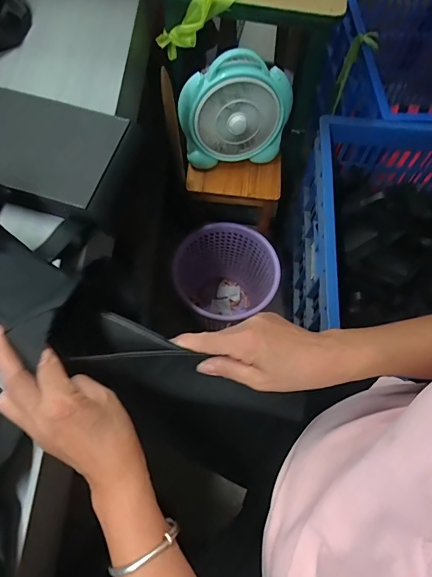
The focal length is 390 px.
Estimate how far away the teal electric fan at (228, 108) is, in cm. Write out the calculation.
Edge pixels: (237, 47), (236, 162)
True size ≈ 24.7 cm
Size in pixels = √((237 - 236)² + (162 - 47)²) = 115 px
Depth = focal length · true size / size in pixels = 390 · 24.7 / 115 = 83.8 cm
